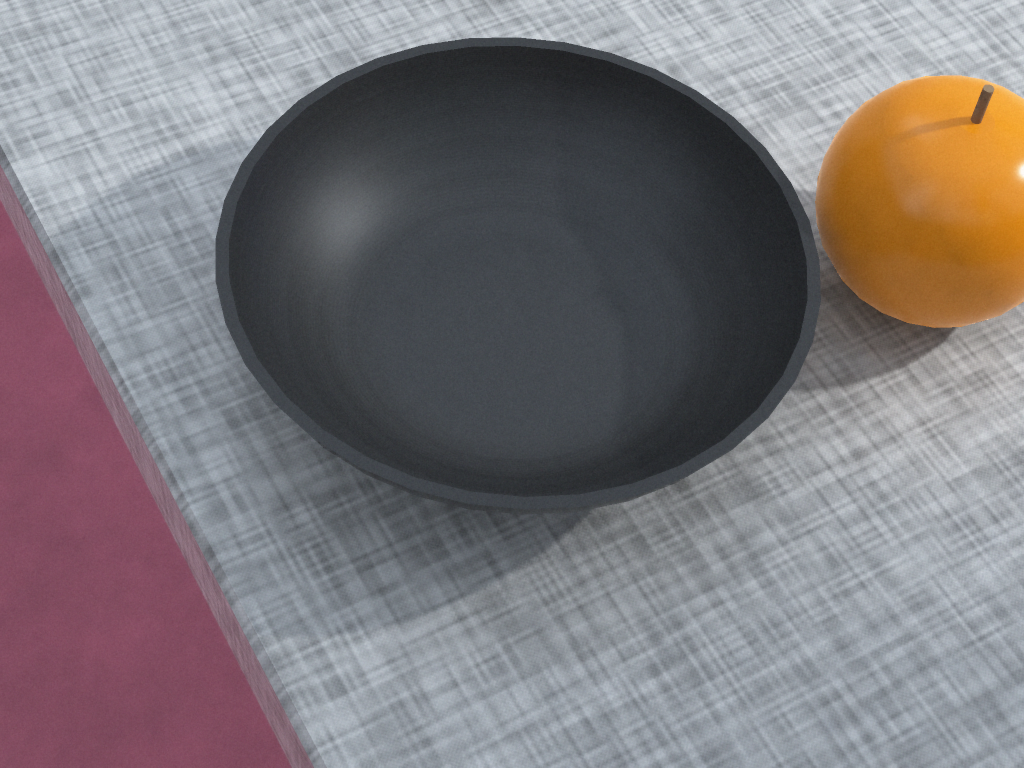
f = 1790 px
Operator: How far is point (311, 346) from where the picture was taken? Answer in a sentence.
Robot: Its depth is about 41.3 cm.
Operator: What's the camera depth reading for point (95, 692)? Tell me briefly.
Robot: Maybe 113.4 cm.
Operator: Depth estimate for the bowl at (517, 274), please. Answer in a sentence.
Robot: It's 43.9 cm away.
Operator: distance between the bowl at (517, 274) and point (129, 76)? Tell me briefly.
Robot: Roughly 12.1 cm in a straight line.
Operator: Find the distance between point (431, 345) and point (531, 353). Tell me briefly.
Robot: approx 2.4 cm
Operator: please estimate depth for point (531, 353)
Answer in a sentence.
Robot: The depth is 42.5 cm.
